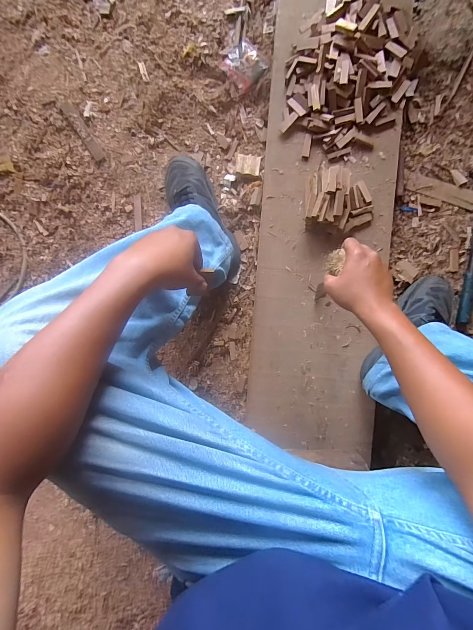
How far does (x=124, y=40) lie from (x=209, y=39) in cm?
22.5

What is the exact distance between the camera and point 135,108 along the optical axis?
769 mm

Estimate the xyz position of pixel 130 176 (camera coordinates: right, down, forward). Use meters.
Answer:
(-0.267, -0.349, 0.766)

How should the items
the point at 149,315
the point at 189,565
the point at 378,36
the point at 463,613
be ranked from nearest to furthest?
the point at 463,613
the point at 189,565
the point at 149,315
the point at 378,36

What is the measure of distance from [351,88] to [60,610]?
4.608 ft

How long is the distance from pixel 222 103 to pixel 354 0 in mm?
338

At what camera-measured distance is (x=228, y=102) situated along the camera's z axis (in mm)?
746

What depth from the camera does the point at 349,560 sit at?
30.0cm

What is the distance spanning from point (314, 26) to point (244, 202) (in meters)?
0.394

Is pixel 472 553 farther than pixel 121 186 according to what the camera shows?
No

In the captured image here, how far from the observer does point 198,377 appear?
73.6 centimetres

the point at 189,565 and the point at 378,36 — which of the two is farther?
the point at 378,36

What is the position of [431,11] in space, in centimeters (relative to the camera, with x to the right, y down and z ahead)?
(44.4, -69.3, 69.4)

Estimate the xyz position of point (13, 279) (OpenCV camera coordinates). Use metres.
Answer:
(-0.589, -0.095, 0.803)

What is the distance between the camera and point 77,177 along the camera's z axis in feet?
2.505

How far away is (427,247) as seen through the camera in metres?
0.676

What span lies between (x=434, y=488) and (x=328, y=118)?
69.2 cm

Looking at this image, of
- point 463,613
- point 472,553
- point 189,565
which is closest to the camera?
point 463,613

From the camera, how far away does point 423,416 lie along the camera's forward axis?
355mm

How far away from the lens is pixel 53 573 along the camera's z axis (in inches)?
30.10

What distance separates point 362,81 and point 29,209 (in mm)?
843

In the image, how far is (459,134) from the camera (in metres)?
0.693

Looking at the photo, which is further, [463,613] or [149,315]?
[149,315]
